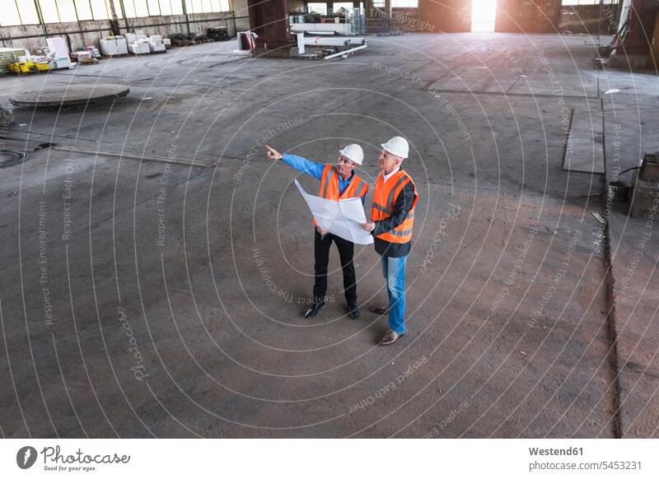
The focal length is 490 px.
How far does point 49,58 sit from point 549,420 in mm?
29438

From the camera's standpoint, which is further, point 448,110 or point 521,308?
point 448,110

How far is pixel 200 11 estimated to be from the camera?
40.0 metres

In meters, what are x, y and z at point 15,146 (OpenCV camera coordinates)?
(-8.02, -2.37, 12.55)

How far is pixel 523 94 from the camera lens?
16.8 m

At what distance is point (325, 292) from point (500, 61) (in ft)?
74.0

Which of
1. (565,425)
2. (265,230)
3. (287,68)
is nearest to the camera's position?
(565,425)

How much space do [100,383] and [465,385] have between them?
3519mm

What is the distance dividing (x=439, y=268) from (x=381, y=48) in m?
26.7

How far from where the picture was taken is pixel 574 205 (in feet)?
27.6

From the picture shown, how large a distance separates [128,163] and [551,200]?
8.80 metres

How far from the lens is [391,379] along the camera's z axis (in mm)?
4738

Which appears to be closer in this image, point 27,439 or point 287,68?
point 27,439

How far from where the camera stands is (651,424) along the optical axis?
4141 mm

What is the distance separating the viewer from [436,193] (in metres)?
9.03

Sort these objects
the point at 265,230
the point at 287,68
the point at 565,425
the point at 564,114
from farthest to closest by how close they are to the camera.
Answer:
the point at 287,68, the point at 564,114, the point at 265,230, the point at 565,425

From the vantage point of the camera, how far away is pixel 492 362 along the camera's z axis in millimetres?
4938

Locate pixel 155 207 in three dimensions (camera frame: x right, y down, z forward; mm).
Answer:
(-3092, -563, 8727)

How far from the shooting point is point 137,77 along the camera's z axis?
22500 mm

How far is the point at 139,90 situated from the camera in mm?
19203

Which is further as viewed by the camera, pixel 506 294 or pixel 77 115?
pixel 77 115

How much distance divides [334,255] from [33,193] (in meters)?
6.31

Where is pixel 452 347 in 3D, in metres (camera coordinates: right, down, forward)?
(1.29, 1.14, 5.16)
